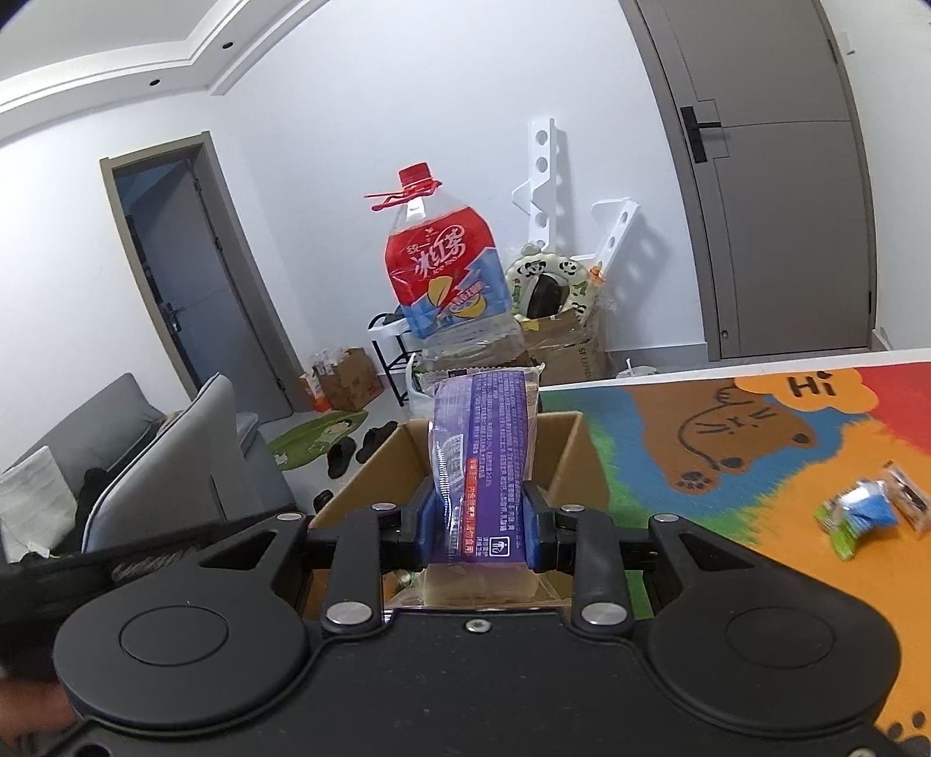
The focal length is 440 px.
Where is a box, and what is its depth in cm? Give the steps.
Position in the image: (354, 382)
Edge pixels: (325, 395), (374, 368)
Span in the image = sqrt((374 - 325)**2 + (395 - 368)**2) = 56 px
Real span ~ 35.4 cm
Distance = focal length * real span / span in the image = 440 * 35.4 / 56 = 278.1 cm
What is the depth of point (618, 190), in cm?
160.3
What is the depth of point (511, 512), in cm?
12.6
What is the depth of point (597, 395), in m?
0.49
